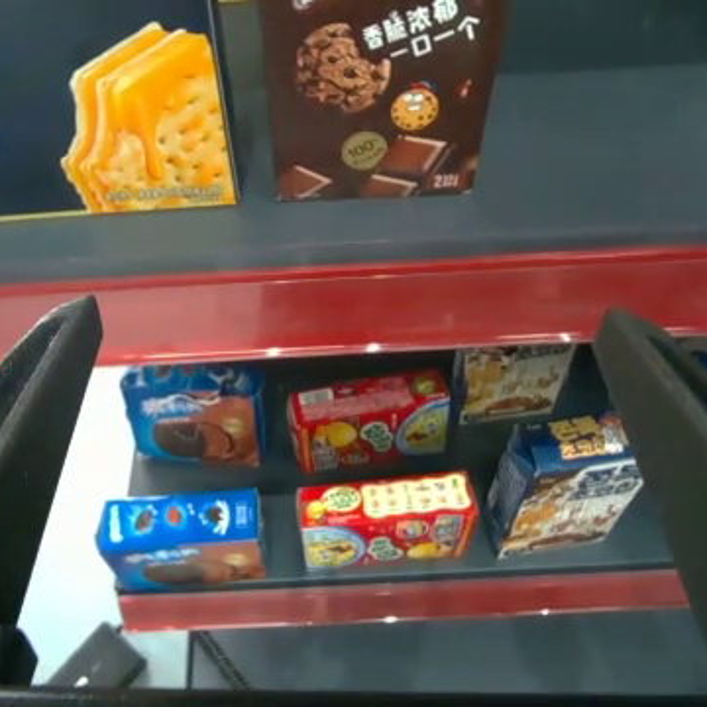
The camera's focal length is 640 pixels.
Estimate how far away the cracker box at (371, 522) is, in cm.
50.5
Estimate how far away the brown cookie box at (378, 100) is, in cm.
24.4
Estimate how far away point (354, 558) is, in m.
0.539
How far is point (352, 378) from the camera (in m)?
0.602
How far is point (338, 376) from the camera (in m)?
0.604
